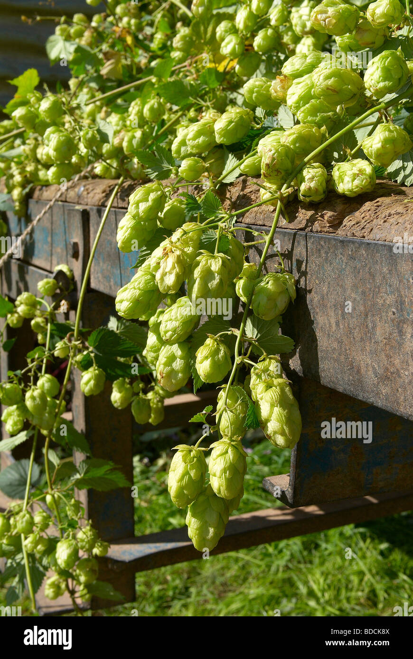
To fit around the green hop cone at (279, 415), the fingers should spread 2.8 centimetres.
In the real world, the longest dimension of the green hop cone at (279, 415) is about 4.6 centimetres.
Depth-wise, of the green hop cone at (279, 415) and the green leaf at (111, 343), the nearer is the green hop cone.
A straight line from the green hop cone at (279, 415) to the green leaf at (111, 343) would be 35.7 centimetres long.
